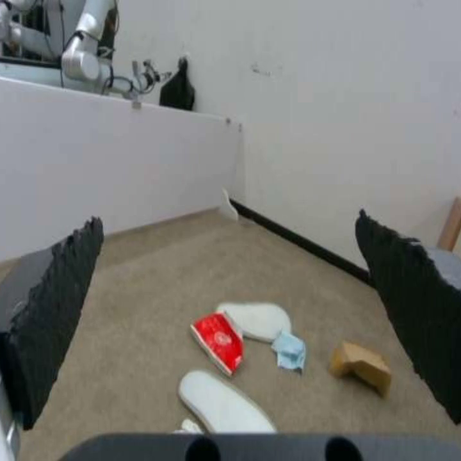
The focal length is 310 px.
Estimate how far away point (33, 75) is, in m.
1.28
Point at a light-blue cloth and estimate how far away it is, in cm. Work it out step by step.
Pixel: (289, 347)
Edges: (271, 347), (305, 354)
Apparent span = sqrt((305 - 271)^2 + (354 - 347)^2) = 35 px
Actual span: about 10.2 cm
Depth = focal length * actual span / apparent span = 310 * 10.2 / 35 = 90.3 cm
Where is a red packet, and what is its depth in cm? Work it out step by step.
Pixel: (217, 335)
Edges: (207, 353), (238, 328)
Apparent span = sqrt((238 - 207)^2 + (353 - 328)^2) = 40 px
Actual span: about 10.4 cm
Depth = focal length * actual span / apparent span = 310 * 10.4 / 40 = 80.6 cm
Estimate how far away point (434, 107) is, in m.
1.36
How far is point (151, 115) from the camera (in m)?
1.25
